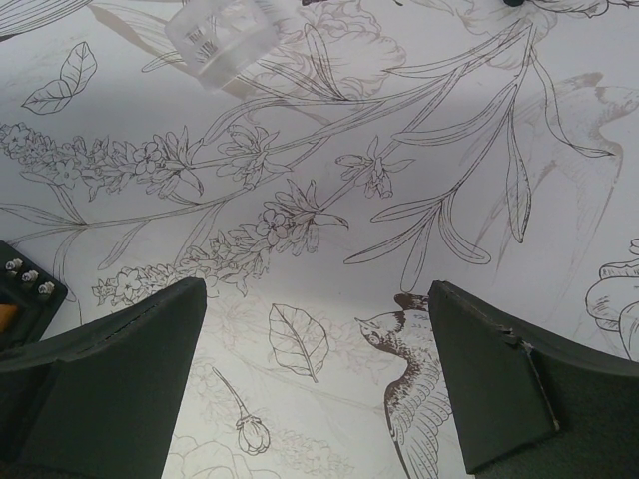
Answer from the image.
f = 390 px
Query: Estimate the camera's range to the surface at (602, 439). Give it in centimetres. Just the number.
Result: 6.0
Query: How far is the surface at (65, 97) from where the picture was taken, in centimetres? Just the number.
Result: 28.2
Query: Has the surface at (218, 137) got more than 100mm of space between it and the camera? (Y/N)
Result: Y.
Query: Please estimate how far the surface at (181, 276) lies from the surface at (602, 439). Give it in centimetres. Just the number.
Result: 22.8
